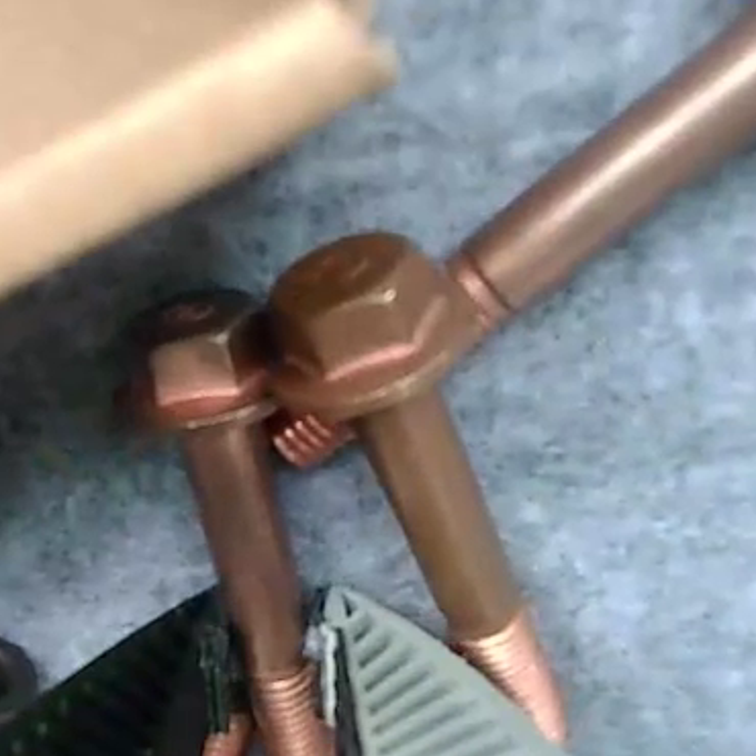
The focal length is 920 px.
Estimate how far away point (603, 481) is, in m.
0.114
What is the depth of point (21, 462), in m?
0.118
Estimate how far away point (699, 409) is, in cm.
10.9
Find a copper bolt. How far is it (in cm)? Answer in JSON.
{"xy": [199, 385], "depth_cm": 10.0}
